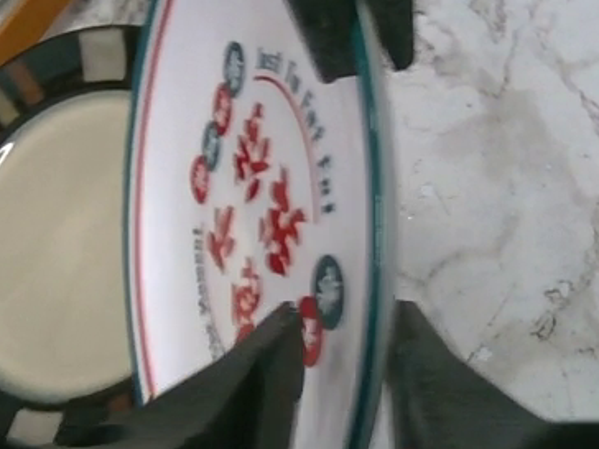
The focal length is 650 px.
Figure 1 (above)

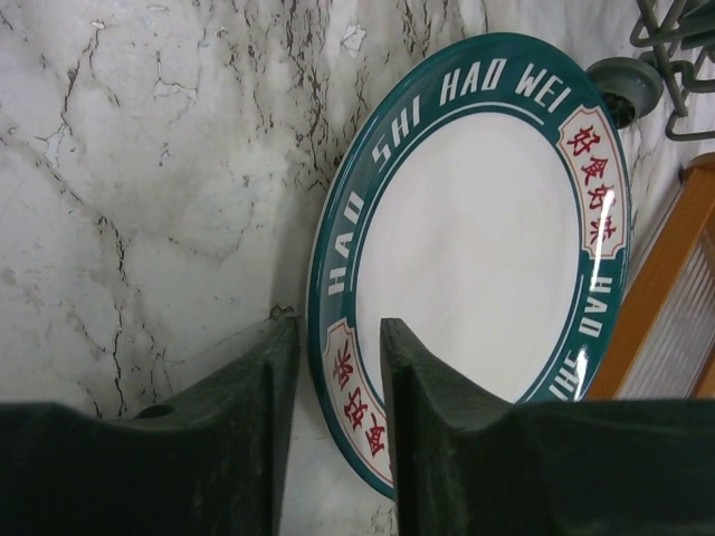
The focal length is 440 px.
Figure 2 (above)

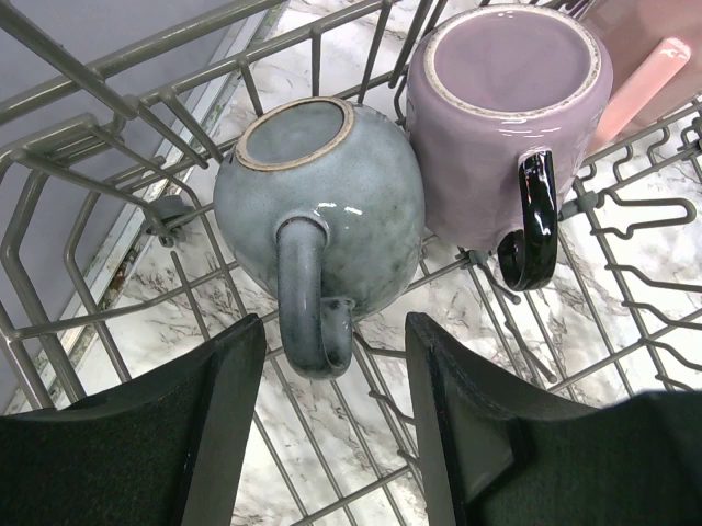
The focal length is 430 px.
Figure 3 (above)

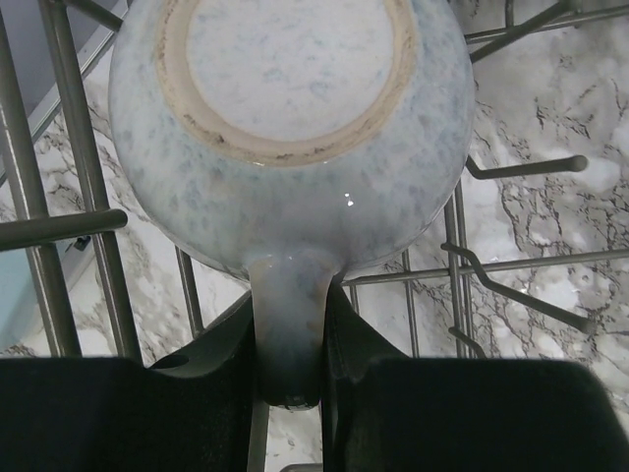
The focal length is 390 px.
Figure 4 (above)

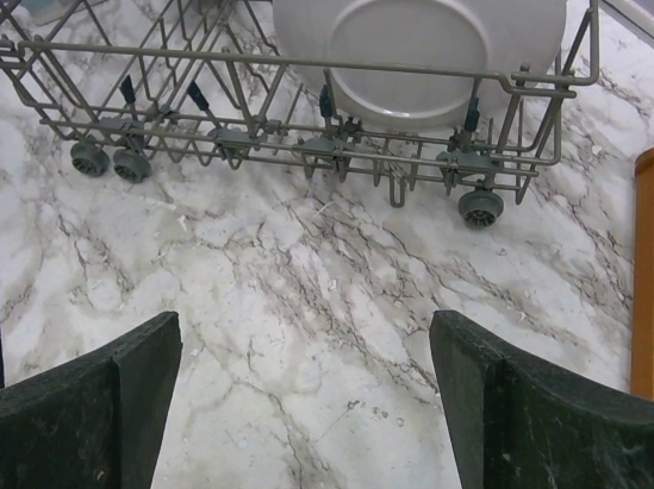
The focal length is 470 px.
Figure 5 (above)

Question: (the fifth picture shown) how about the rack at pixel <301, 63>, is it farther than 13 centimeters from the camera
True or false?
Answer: true

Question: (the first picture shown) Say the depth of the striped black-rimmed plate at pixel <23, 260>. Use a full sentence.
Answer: The striped black-rimmed plate at pixel <23, 260> lies at roughly 35.0 centimeters from the camera.

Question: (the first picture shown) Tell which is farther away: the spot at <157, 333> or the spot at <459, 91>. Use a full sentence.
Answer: Checking the spot at <157, 333> against the spot at <459, 91>, the farther from the camera turns out to be the spot at <459, 91>.

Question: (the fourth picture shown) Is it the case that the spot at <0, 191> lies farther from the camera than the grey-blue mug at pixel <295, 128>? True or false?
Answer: true

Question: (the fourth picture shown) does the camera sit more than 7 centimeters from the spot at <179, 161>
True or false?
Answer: true

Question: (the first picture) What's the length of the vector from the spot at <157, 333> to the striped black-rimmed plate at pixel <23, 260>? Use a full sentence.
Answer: The Euclidean distance from the spot at <157, 333> to the striped black-rimmed plate at pixel <23, 260> measures 16.6 centimeters.

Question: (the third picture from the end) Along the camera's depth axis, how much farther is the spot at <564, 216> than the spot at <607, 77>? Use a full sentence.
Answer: The additional distance from the camera to the spot at <564, 216>, beyond the spot at <607, 77>, is 12.5 centimeters.

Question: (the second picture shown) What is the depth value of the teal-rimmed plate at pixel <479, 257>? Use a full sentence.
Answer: The depth of the teal-rimmed plate at pixel <479, 257> is 20.9 centimeters.

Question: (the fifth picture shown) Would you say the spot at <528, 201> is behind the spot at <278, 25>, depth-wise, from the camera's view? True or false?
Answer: true

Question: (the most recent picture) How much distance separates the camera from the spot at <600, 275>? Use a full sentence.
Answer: Along the camera's viewing axis, the spot at <600, 275> is 37.4 centimeters out.

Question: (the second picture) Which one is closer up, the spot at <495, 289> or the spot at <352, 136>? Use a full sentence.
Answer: Out of the spot at <495, 289> and the spot at <352, 136>, closest to the camera is the spot at <352, 136>.

